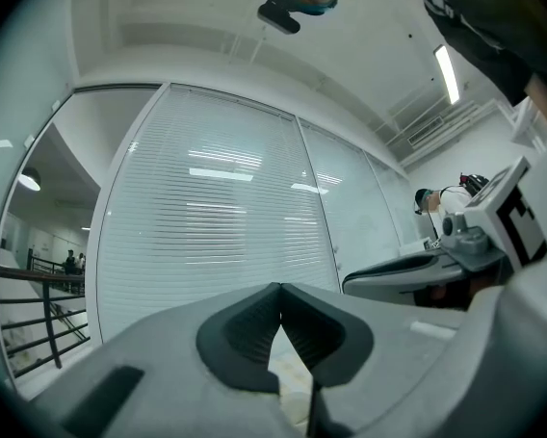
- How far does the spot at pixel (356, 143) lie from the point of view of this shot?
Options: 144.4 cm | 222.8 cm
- 144.4 cm
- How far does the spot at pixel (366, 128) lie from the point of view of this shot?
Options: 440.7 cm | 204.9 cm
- 204.9 cm
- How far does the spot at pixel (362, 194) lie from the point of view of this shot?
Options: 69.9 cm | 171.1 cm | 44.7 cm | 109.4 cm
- 109.4 cm
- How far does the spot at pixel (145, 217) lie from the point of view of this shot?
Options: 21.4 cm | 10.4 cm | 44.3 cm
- 44.3 cm
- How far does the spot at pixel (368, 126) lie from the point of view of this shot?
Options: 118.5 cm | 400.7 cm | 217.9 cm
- 217.9 cm
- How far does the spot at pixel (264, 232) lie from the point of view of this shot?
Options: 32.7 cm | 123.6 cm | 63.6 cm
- 63.6 cm
